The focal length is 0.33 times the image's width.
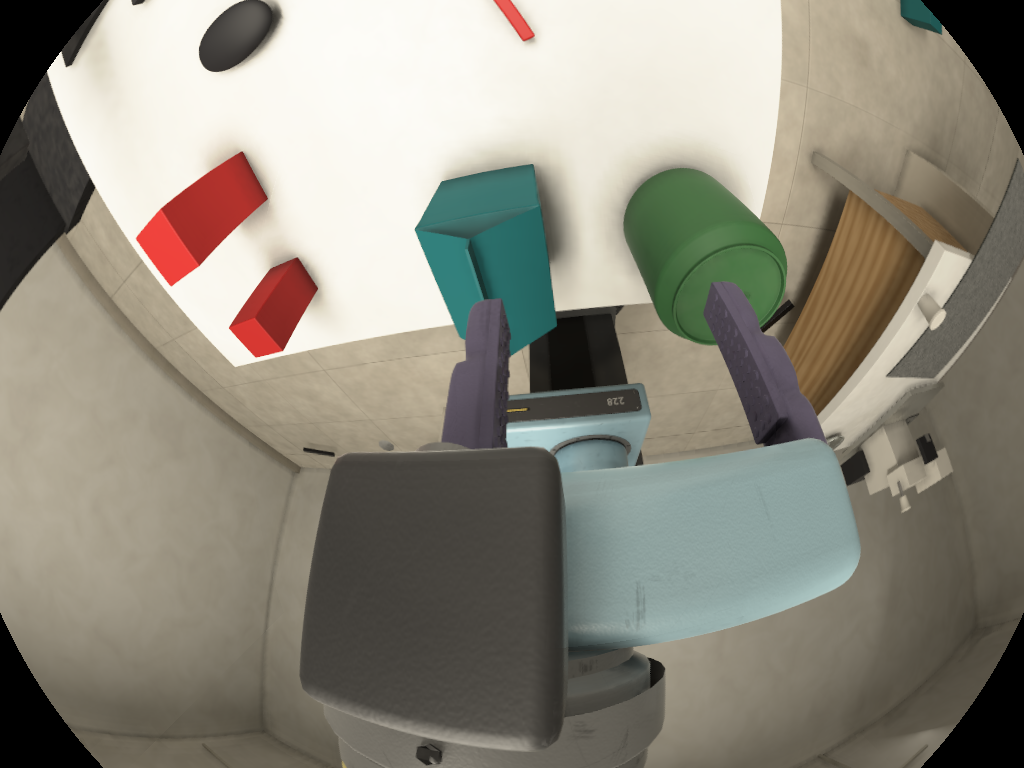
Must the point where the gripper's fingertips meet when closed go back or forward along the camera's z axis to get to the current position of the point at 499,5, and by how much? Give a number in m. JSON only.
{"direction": "forward", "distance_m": 0.032}

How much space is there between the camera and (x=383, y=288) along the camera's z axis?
42.1cm

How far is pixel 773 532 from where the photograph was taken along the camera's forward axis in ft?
0.136

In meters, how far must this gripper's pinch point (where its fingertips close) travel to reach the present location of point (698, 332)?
0.233

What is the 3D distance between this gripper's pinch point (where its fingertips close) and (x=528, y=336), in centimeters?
19.5

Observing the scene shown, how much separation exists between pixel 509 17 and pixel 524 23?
1.4cm

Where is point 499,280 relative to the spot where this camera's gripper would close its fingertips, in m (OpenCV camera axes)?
(-0.008, -0.054, 0.132)

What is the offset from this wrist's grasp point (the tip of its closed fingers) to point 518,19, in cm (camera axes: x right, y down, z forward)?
(0.7, -27.4, 4.4)

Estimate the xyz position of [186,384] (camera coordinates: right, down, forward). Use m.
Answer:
(-2.763, 0.004, 1.922)

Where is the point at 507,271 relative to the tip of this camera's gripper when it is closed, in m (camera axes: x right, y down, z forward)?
(-0.002, -0.061, 0.131)

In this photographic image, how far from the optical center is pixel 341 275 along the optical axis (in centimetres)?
39.9

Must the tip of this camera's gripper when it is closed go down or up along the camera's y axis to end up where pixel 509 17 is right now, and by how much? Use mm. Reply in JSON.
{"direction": "up", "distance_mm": 276}

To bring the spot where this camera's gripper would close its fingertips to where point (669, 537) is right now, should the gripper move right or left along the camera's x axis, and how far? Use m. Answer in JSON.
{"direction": "right", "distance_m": 0.027}

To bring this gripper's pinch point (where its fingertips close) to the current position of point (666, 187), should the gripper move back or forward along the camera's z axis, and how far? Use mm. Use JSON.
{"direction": "forward", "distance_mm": 138}

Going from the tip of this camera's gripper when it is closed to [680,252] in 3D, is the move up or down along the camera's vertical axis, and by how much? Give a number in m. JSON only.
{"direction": "up", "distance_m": 0.075}

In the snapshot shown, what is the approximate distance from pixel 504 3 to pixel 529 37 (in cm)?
4.0

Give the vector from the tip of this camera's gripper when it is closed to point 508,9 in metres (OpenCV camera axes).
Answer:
(-0.002, -0.281, 0.036)

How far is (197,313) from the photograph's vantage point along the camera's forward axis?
1.409 feet

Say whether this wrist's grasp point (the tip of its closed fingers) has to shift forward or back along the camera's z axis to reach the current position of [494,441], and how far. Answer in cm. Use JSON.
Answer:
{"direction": "back", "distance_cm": 3.6}
